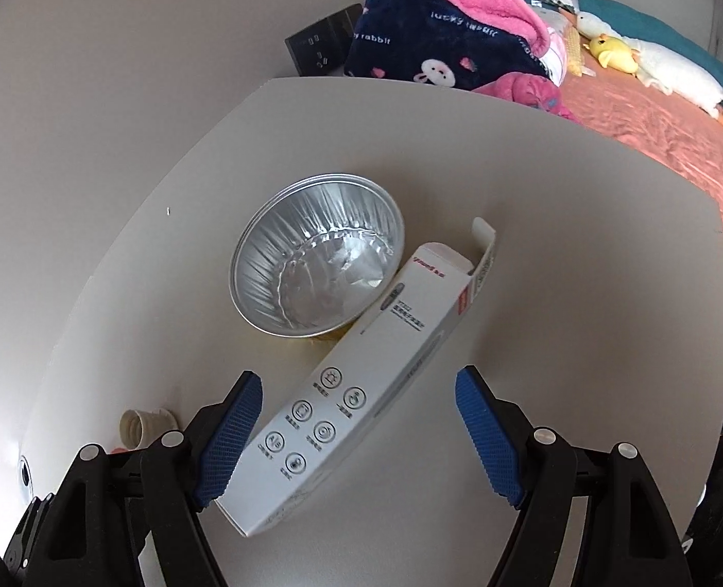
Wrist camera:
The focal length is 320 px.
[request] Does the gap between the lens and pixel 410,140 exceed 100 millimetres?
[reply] Yes
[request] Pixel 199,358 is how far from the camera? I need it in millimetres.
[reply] 164 millimetres
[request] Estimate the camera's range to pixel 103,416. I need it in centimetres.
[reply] 16.1 centimetres
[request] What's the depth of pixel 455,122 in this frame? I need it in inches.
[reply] 8.0 inches
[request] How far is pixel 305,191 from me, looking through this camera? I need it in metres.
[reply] 0.153 metres
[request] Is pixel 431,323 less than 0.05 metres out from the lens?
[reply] No
